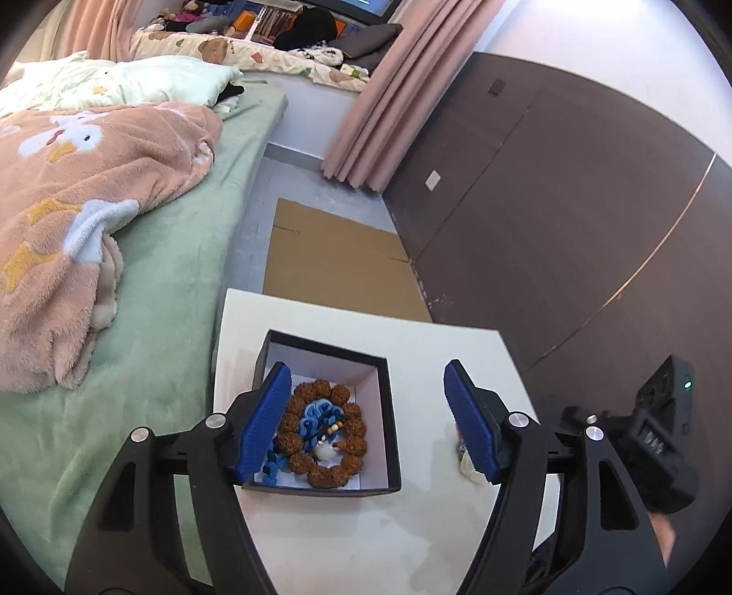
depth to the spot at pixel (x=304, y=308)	312mm
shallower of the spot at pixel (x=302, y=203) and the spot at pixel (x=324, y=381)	the spot at pixel (x=324, y=381)
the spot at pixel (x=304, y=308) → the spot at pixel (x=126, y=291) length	203mm
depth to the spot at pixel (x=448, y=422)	298mm
